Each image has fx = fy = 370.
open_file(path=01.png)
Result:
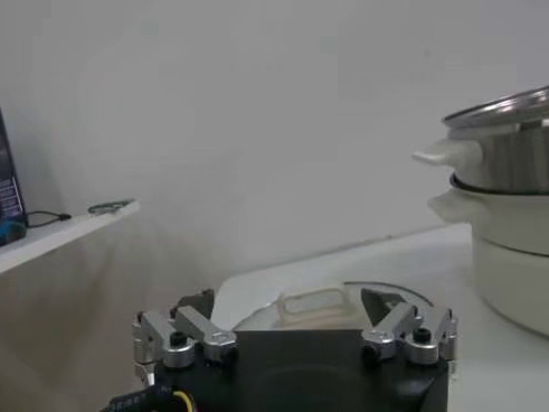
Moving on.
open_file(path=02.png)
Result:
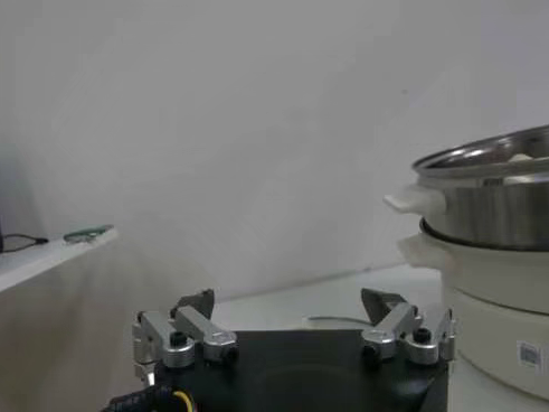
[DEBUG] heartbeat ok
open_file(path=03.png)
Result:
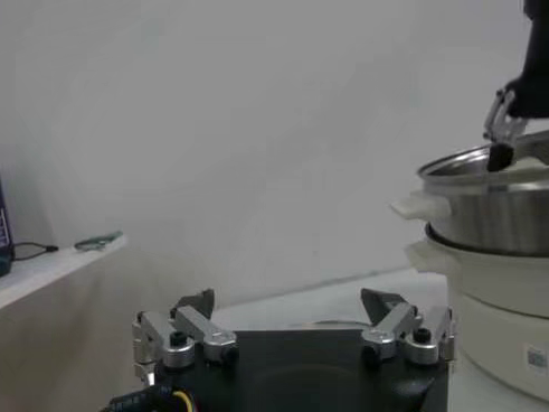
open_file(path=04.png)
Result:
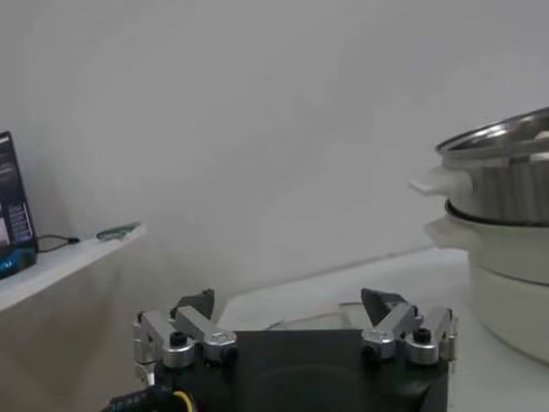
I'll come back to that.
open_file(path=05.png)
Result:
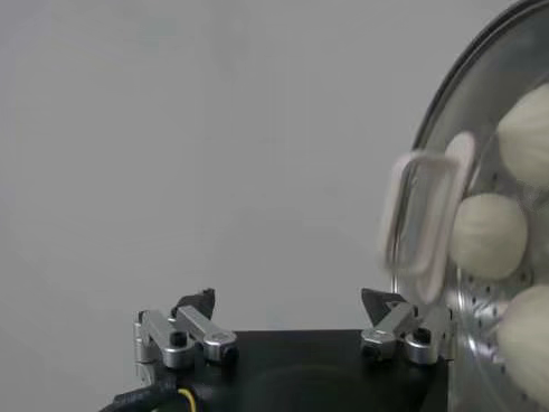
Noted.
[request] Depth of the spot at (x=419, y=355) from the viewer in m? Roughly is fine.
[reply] 0.15
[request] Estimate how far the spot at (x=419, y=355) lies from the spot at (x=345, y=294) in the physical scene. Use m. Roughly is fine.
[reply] 0.46
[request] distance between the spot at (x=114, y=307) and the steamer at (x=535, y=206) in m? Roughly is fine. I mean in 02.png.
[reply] 0.81
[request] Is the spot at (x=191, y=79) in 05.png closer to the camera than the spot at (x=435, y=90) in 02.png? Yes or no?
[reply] Yes
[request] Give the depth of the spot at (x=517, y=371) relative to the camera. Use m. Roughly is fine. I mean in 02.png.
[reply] 0.33
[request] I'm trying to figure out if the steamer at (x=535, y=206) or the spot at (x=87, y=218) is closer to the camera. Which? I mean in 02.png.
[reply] steamer at (x=535, y=206)
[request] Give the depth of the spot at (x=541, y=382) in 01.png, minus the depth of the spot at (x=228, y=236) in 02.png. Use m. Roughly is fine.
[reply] -0.46
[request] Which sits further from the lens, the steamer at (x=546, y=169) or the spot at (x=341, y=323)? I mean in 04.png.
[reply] spot at (x=341, y=323)
